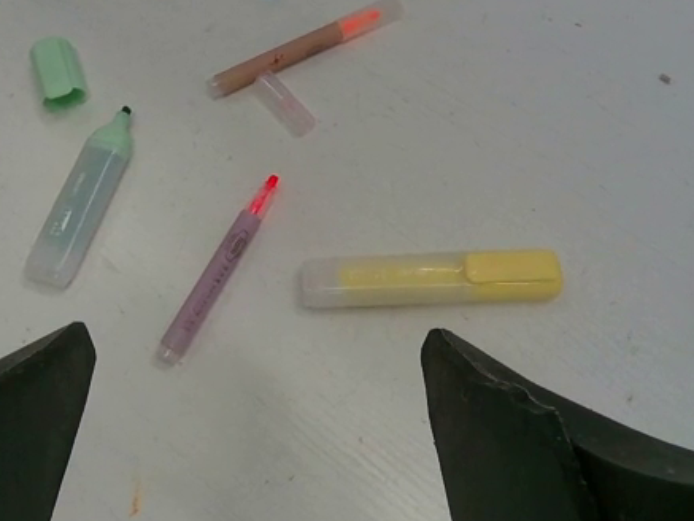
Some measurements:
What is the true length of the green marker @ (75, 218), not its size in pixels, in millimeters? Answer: 103 mm
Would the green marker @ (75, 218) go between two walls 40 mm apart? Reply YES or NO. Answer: YES
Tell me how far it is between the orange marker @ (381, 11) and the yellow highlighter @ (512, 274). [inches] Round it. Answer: 7 in
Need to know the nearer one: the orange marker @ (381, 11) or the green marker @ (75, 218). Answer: the green marker
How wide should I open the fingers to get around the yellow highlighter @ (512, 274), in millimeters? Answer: 23 mm
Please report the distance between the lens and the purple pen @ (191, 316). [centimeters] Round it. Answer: 28 cm
